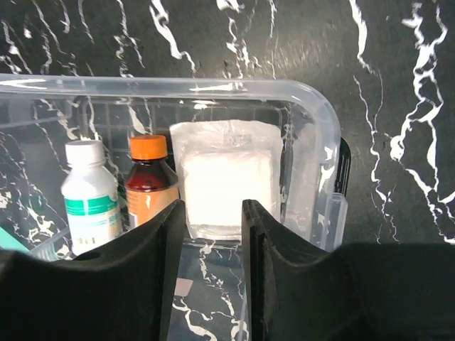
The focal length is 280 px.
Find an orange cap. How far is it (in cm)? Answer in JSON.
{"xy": [148, 148], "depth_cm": 22.0}
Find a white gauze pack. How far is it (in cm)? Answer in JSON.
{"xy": [226, 177], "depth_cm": 22.1}
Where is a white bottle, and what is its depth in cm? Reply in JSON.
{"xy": [91, 195], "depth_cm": 23.1}
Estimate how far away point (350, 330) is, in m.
0.034
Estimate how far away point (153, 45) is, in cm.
23.3
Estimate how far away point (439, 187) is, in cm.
23.5
